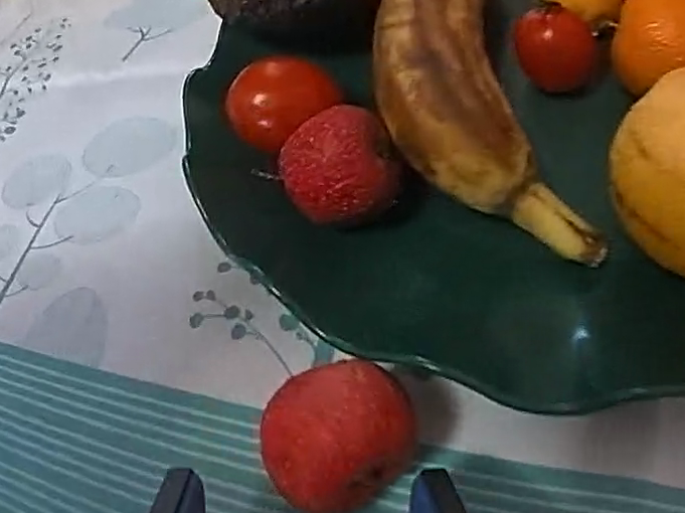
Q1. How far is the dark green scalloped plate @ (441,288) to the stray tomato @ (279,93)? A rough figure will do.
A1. 75 millimetres

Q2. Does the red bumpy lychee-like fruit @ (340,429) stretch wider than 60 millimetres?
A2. No

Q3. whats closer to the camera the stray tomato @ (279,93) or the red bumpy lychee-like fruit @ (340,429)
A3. The red bumpy lychee-like fruit

